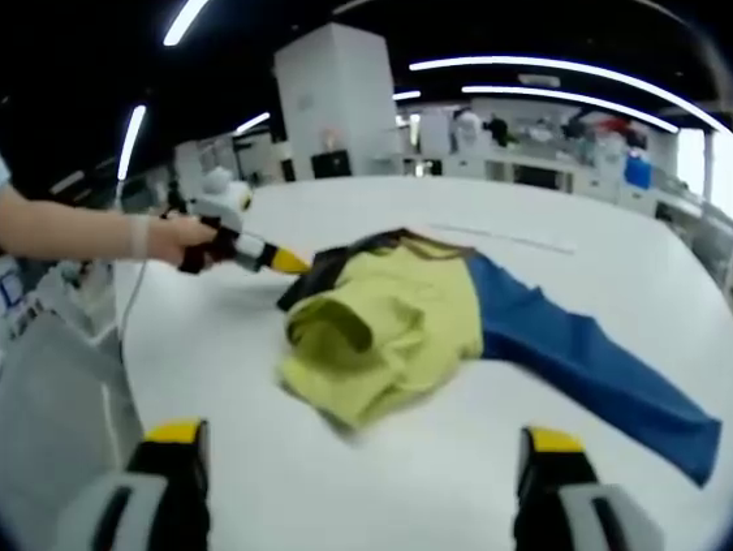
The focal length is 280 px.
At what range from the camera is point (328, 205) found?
845 mm

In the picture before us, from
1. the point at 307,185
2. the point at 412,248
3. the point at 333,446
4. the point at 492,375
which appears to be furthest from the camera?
the point at 307,185

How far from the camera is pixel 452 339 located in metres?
0.238

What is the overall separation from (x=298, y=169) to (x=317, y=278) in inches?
126.54

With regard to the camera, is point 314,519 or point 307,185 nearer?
point 314,519

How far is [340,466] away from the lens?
0.151 meters

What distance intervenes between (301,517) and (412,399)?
123 millimetres

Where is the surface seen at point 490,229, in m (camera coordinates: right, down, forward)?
(0.243, -0.093, 0.494)

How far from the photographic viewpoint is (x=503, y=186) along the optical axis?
86.9 centimetres

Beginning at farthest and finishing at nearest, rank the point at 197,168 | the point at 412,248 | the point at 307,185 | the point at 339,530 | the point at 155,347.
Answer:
the point at 197,168 → the point at 307,185 → the point at 412,248 → the point at 155,347 → the point at 339,530

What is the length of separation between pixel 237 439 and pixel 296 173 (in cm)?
345.7

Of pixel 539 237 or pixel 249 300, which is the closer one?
pixel 249 300

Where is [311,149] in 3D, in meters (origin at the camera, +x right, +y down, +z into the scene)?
(-0.625, -1.494, 2.920)

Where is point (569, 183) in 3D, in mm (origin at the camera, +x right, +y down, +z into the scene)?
(1765, -847, 1799)

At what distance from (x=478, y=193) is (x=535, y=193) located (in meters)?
0.228

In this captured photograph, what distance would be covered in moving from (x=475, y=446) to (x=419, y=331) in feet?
0.375

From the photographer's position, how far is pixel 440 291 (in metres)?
0.319

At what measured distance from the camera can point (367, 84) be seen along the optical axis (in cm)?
260.1

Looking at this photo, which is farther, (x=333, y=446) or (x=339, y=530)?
(x=333, y=446)

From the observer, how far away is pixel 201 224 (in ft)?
1.024

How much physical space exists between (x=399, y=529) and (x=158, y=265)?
0.862 m

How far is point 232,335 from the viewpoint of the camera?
29.9 centimetres

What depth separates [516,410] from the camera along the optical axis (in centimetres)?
16.6
